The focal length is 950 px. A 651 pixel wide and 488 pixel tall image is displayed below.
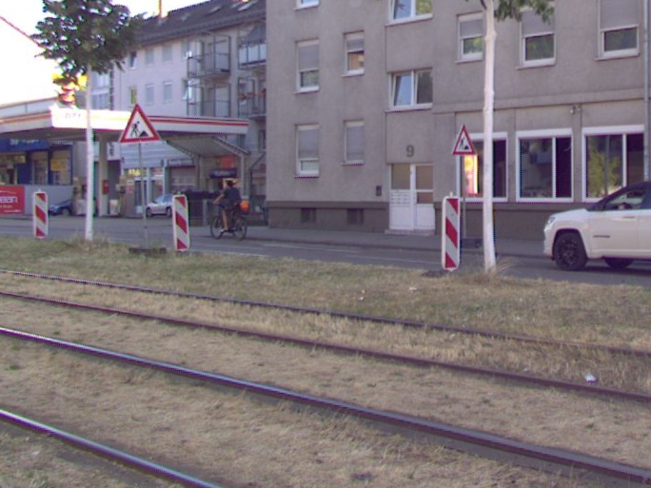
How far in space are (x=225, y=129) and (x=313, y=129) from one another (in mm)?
23611

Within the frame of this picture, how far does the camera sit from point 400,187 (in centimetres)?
2922

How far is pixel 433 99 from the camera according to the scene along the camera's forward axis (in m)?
26.9

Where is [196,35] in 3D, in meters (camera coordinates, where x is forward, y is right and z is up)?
(62.64, -8.23, 13.18)

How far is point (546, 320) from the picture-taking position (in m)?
9.78

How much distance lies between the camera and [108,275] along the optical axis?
16551 millimetres

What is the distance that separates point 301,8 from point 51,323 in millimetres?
22371

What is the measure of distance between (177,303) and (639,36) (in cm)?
1430

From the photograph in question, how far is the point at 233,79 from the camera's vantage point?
199ft

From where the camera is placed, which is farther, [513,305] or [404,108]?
[404,108]

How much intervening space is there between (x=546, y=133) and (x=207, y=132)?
31.9 m

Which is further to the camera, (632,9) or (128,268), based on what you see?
(632,9)

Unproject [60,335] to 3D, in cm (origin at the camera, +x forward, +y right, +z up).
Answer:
(995, -255, -85)

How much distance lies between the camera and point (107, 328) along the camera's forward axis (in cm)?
1040

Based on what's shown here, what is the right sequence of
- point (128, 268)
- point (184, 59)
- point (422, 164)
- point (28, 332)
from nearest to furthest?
point (28, 332)
point (128, 268)
point (422, 164)
point (184, 59)

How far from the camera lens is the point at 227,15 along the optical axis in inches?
2539

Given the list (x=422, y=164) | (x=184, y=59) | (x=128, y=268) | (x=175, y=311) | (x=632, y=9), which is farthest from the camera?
(x=184, y=59)

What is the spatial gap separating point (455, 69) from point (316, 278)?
43.4 feet

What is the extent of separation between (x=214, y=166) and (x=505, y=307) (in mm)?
52876

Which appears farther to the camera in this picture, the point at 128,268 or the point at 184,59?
the point at 184,59

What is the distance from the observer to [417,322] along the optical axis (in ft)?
33.4

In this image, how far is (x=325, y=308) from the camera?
11437 millimetres

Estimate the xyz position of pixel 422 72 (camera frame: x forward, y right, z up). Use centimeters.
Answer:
(2755, 285, 488)
